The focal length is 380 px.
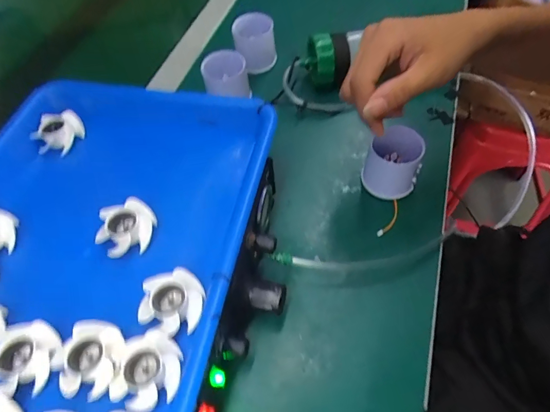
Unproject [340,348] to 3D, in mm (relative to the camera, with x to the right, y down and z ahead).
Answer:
(55, 121, 320)

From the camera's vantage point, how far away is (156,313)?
0.829 feet

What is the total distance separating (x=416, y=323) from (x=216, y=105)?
0.264 meters

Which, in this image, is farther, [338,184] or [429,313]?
[338,184]

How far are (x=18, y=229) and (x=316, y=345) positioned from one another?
0.271 m

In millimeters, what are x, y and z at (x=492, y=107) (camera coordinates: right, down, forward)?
(417, -190, 726)

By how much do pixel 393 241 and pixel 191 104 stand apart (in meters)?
0.229

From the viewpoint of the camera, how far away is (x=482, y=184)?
1193 mm

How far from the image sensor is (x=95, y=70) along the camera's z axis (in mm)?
1096

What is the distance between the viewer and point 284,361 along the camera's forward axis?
31.4cm

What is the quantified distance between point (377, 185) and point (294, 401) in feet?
0.704

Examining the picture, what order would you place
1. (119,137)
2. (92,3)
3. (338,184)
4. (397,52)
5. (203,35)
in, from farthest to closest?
(92,3), (203,35), (338,184), (119,137), (397,52)

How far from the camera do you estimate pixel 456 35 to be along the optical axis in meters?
0.287

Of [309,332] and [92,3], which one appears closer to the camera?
[309,332]

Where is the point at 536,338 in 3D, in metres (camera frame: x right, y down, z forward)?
(0.248, 0.126, 0.358)

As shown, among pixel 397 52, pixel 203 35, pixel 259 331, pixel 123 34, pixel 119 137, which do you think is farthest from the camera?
pixel 123 34

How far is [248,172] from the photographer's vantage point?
1.125 feet

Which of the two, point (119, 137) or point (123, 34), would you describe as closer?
point (119, 137)

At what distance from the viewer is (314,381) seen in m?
0.306

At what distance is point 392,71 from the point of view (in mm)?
281

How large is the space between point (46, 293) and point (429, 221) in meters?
0.353

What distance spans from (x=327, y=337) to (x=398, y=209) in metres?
0.148

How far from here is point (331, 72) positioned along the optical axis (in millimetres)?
459
